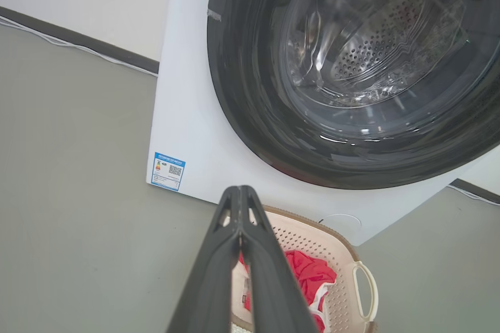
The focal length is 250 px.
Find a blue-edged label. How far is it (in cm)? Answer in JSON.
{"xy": [168, 166], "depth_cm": 57.1}
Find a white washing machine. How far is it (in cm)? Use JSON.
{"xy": [342, 86], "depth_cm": 45.1}
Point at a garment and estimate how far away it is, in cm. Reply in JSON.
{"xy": [315, 275], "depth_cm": 54.2}
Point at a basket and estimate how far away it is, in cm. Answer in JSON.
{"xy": [303, 236], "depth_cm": 61.0}
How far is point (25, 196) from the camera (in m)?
0.547
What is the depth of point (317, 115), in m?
0.473
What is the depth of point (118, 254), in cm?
52.9
